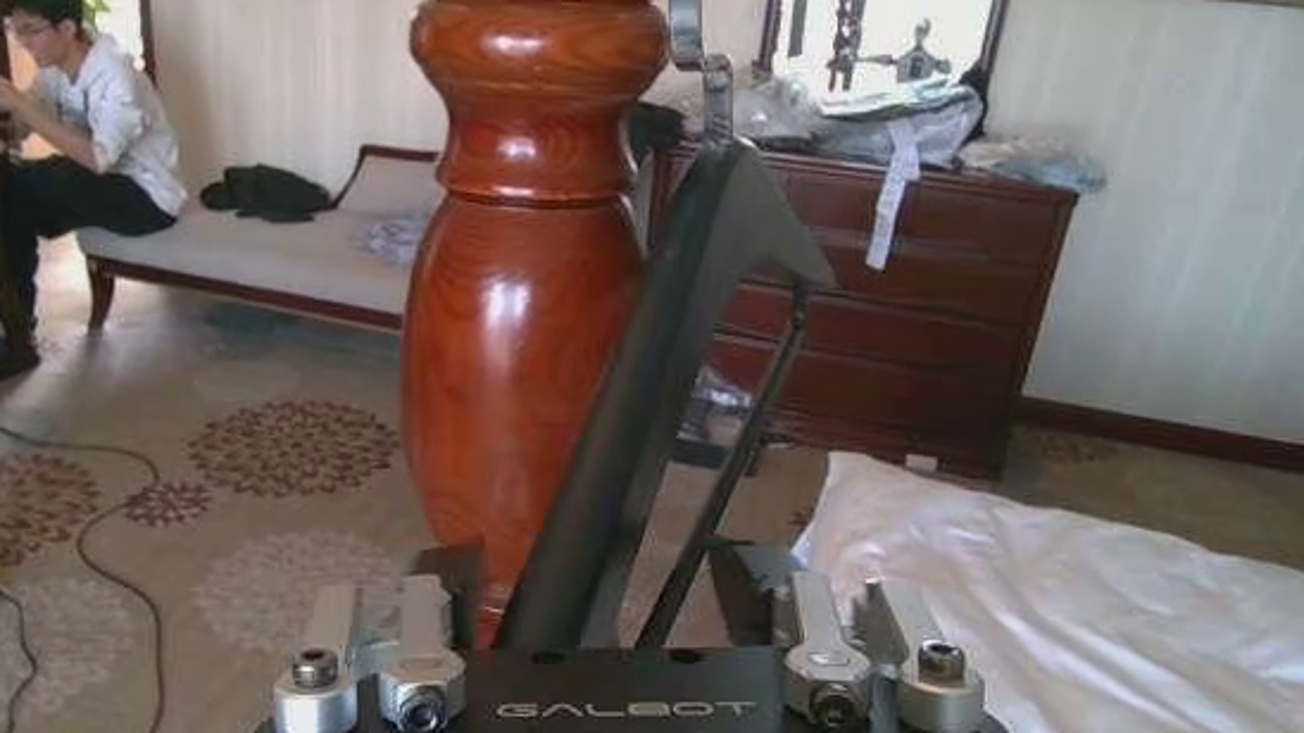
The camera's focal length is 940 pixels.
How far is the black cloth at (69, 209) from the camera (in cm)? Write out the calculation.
Actual size ≈ 42.6 cm
Edge pixels: (6, 251), (122, 176)
Size in the image = sqrt((122 - 6)^2 + (251 - 176)^2) = 138 px
Distance from the camera = focal length * actual size / size in the image = 940 * 42.6 / 138 = 290.2 cm
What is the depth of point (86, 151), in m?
2.867
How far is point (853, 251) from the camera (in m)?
2.764
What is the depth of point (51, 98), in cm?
294.3
